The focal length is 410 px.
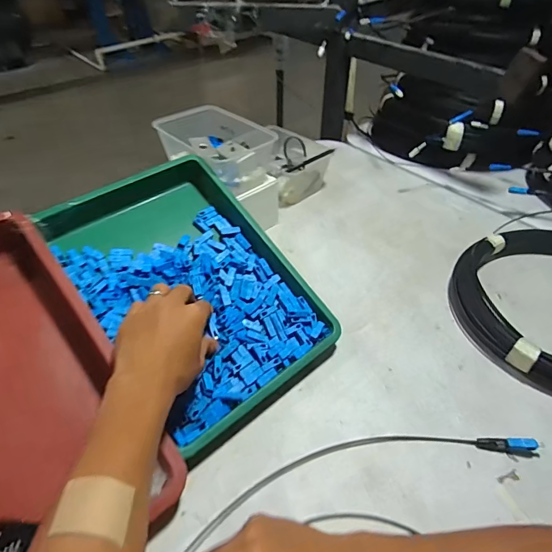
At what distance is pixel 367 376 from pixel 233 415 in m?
0.165

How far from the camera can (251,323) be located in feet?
1.604

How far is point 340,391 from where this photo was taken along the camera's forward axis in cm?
46.8

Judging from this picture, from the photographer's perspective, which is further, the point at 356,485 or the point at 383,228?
the point at 383,228

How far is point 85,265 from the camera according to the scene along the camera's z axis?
1.572ft

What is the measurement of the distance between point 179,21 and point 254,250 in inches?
15.92

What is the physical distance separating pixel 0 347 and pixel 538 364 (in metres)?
0.575

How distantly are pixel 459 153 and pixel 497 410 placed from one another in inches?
21.15

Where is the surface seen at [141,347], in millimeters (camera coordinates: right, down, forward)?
(-113, 60, 343)

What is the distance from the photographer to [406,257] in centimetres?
63.2

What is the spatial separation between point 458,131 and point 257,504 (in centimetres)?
70.1

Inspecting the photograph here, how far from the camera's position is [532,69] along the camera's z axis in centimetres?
57.7

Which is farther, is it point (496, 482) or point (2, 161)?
point (2, 161)

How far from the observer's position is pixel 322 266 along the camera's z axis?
0.621 meters

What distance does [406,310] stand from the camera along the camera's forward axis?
55.6 cm

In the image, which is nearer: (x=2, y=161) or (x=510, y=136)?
(x=510, y=136)

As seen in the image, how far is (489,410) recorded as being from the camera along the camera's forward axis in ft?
1.453

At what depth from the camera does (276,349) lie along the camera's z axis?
1.554 ft

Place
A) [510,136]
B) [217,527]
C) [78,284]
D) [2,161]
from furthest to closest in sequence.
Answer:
[2,161]
[510,136]
[78,284]
[217,527]

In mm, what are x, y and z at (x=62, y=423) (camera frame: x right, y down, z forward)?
(-210, 145, 401)

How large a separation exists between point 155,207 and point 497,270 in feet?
2.217

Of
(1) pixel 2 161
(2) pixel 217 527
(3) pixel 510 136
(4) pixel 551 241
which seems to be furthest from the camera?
(1) pixel 2 161

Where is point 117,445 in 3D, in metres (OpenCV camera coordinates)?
(-0.103, 0.110, 0.266)
